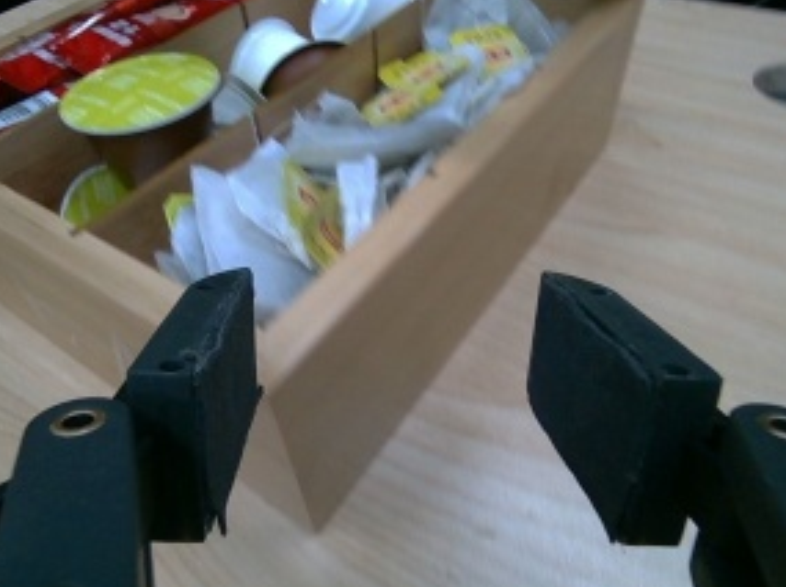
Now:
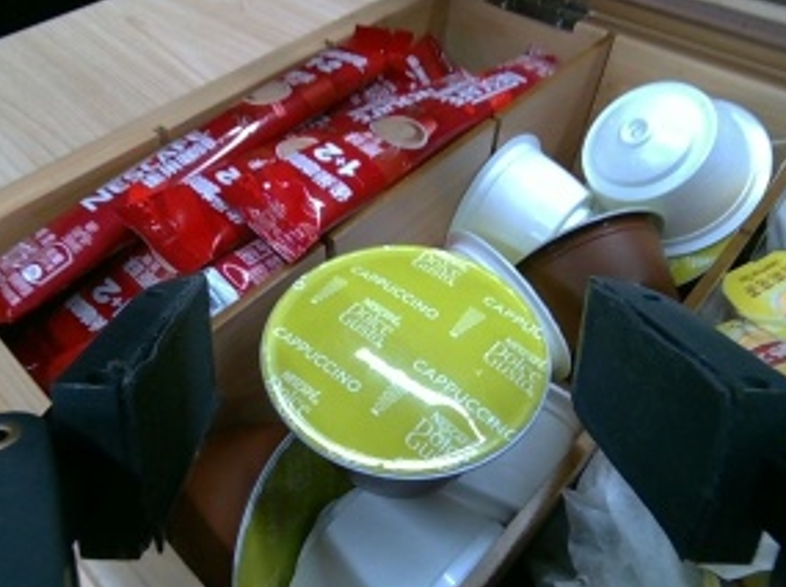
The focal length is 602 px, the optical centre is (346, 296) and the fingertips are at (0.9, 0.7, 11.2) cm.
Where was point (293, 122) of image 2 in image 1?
[108, 20]
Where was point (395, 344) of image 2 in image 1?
[133, 88]
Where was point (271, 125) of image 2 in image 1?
[93, 23]
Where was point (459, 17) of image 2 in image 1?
out of view
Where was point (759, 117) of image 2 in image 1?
out of view
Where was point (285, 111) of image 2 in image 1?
[103, 15]
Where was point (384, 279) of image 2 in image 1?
[134, 65]
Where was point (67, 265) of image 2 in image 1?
out of view
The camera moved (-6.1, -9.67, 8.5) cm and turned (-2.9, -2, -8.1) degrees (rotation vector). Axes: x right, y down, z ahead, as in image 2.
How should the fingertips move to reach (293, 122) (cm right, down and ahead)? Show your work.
Same point in image 1: (108, 20)
Lens distortion: small
Corrected for the turn = (108, 20) rotated by (2.9, 2, 8.1) degrees = (170, -44)
Parallax in y = -44 - 122 = -166 px
Pixels from centre = -44 - 296 = -340 px
Depth = (focal length · move down - pixels from centre · move ahead) / parallax = (602 · (-9.67) - (-340) · 8.5) / (-166) = (-5821.34 - (-2890)) / (-166) = -2931.34 / (-166) = 17.7 cm
Right of the camera = (x - centre x) · depth / focal length = (293 - 346) · 17.7 / 602 = -1.6 cm
Down from the camera = (y - centre y) · depth / focal length = (122 - 296) · 17.7 / 602 = -5.1 cm
Offset = (right, down, depth) - fingertips = (-1.6, -5.1, 17.7) - (0.9, 0.7, 11.2) = (-2.5, -5.8, 6.5) cm
If I closed now, would that point be between the fingertips? no
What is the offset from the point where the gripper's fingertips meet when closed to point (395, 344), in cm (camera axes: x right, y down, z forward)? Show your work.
Same point in image 1: (133, 88)
Lens distortion: small
Corrected for the turn = (133, 88) rotated by (2.9, 2, 8.1) degrees = (186, 29)
Parallax in y = 29 - 344 = -315 px
Pixels from centre = 29 - 296 = -267 px
Depth = (focal length · move down - pixels from centre · move ahead) / parallax = (602 · (-9.67) - (-267) · 8.5) / (-315) = (-5821.34 - (-2269.5)) / (-315) = -3551.84 / (-315) = 11.3 cm
Right of the camera = (x - centre x) · depth / focal length = (395 - 346) · 11.3 / 602 = 0.9 cm
Down from the camera = (y - centre y) · depth / focal length = (344 - 296) · 11.3 / 602 = 0.9 cm
Offset = (right, down, depth) - fingertips = (0.9, 0.9, 11.3) - (0.9, 0.7, 11.2) = (0.0, 0.2, 0.1) cm
If I closed now, would that point be between the fingertips? yes
